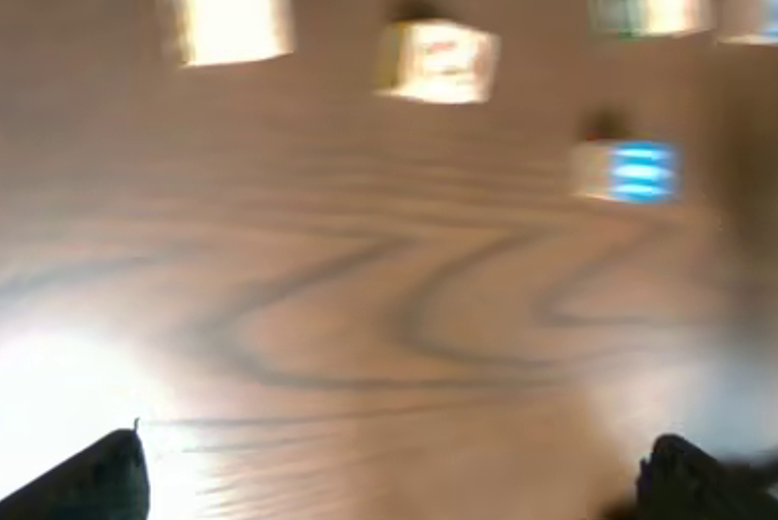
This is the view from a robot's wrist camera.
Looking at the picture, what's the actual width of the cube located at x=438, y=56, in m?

Looks like 0.035 m.

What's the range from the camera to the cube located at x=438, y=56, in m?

Its depth is about 0.279 m.

